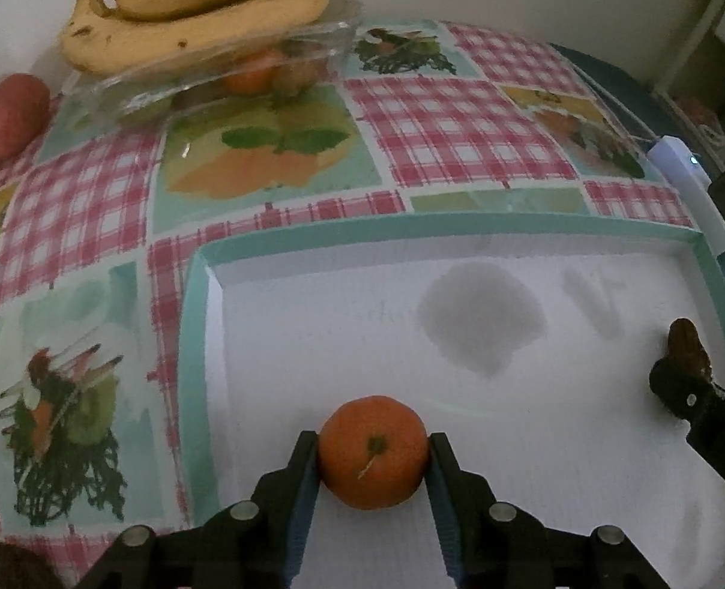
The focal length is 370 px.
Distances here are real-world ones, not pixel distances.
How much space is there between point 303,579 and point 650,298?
23.2 cm

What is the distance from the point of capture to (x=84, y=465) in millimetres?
114

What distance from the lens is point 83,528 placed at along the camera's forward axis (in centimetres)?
10.1

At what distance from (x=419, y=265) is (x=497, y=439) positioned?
8.1cm

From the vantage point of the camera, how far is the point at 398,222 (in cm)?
14.1

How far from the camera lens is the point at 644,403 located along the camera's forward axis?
14.4 cm

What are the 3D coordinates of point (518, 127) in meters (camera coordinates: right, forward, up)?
(0.105, 0.219, 0.118)

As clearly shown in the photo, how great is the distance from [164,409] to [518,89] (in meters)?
0.33

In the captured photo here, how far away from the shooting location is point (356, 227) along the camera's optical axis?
13.8 centimetres

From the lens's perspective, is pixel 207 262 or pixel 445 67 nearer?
pixel 207 262

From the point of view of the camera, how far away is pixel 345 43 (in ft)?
0.61

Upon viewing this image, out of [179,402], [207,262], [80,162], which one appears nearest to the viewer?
[179,402]

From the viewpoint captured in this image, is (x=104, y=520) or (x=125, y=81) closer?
(x=104, y=520)

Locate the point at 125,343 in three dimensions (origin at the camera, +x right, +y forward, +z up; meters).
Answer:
(-0.106, 0.138, -0.018)

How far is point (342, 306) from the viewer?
0.490ft

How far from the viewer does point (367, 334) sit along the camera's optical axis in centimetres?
14.6

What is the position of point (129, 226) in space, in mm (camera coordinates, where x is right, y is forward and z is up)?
(-118, 160, 39)

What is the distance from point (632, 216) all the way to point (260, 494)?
257 millimetres

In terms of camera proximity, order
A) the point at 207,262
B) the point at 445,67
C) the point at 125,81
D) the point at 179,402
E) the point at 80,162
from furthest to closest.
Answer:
the point at 445,67, the point at 80,162, the point at 125,81, the point at 207,262, the point at 179,402

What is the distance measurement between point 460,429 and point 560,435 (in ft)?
0.16

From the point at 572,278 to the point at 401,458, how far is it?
133mm

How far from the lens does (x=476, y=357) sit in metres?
0.15

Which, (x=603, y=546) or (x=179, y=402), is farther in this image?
(x=179, y=402)
